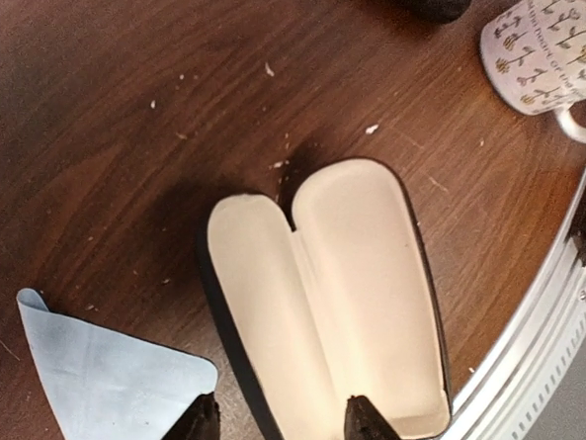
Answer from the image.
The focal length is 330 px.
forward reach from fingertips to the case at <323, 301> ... 7.5 centimeters
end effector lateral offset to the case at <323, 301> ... 2.1 centimeters right
